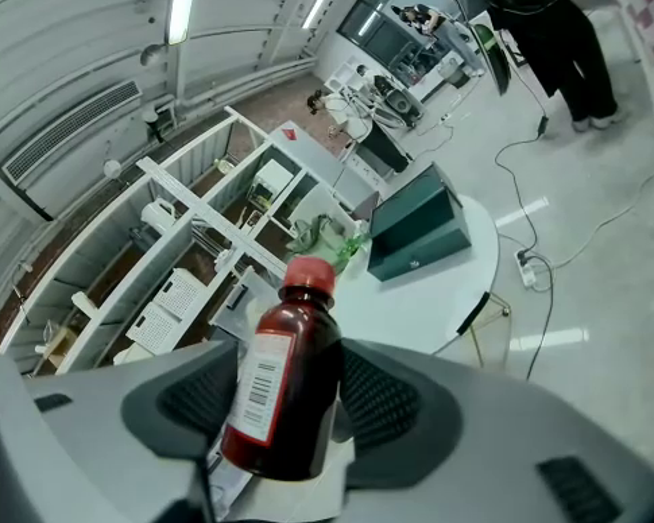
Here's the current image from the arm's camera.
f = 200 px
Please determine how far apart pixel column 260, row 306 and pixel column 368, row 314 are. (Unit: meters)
about 0.923 m
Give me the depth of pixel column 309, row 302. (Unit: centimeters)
about 11.6 cm
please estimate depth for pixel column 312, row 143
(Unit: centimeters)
about 197.1 cm
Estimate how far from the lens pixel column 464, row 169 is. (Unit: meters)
about 1.551 m
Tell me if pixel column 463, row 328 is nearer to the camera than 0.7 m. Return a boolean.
true
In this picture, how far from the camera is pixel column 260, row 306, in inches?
about 49.0 in
